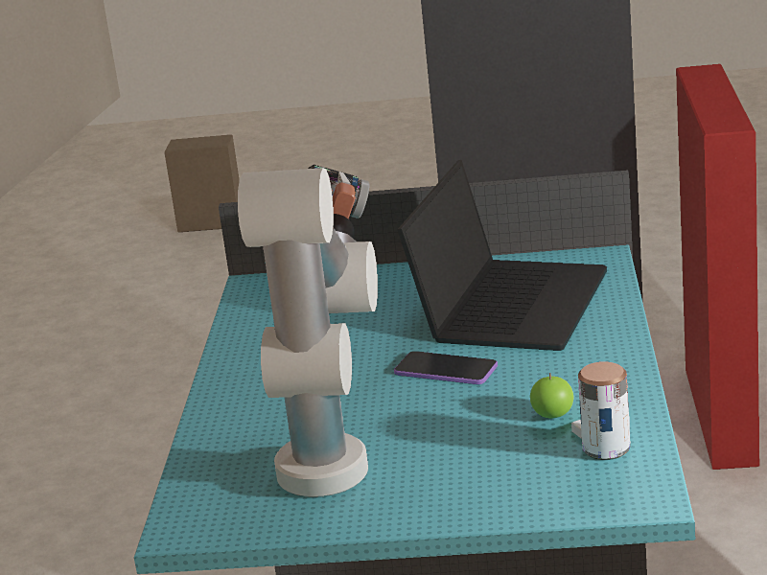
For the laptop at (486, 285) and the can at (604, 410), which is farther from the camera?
The laptop.
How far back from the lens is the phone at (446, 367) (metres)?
2.50 m.
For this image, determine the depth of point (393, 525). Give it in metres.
2.12 m.
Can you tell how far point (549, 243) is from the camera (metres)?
2.96 m.
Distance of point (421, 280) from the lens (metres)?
2.57 m.
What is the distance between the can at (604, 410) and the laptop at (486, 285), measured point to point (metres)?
0.62 m.
